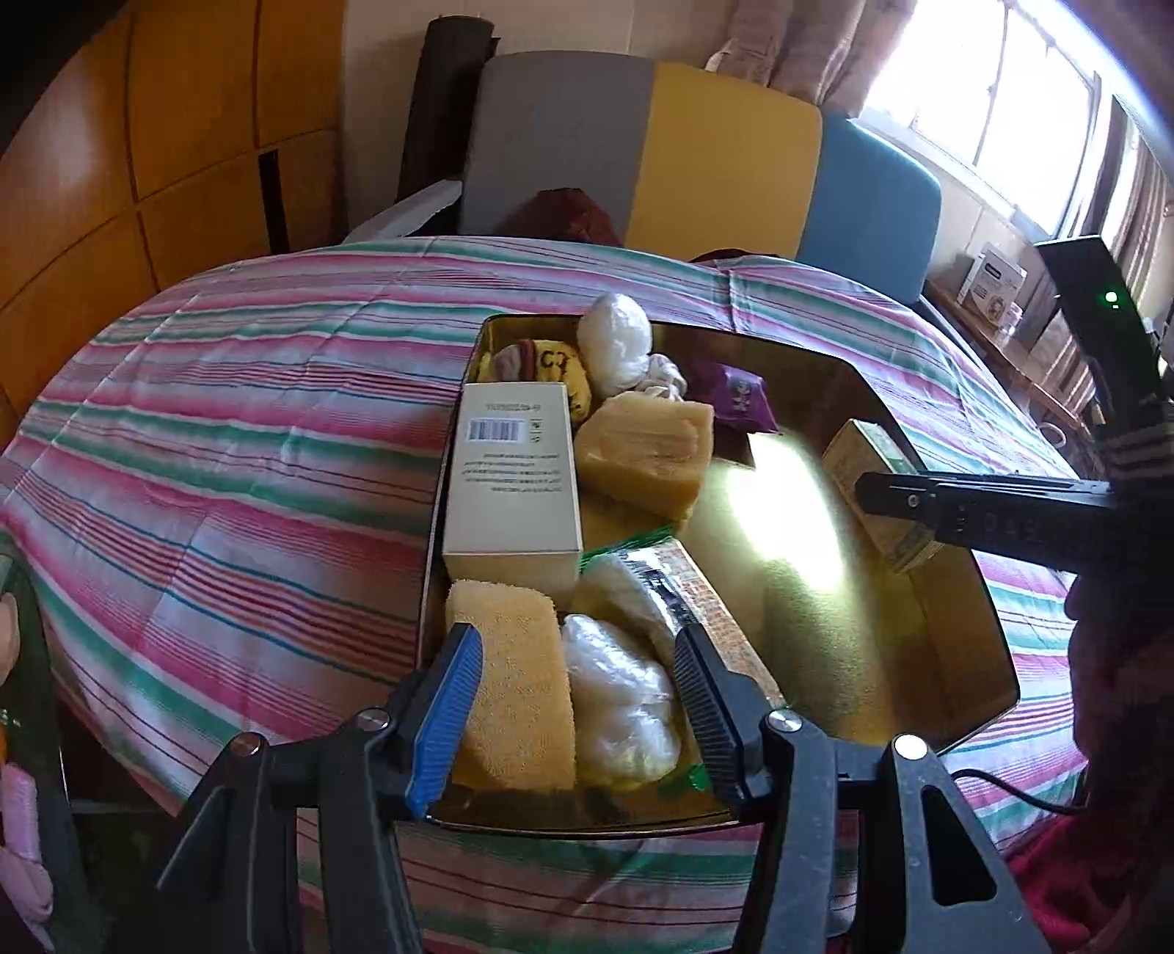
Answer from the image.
> Which of the tan soap block at <646, 456> or the yellow sponge would a wiper moving downward from the image's top border reach sooner?
the tan soap block
> If they were matching objects, which would take up more pixels in this wrist-camera shot, the tan soap block at <646, 456> or the yellow sponge?
the yellow sponge
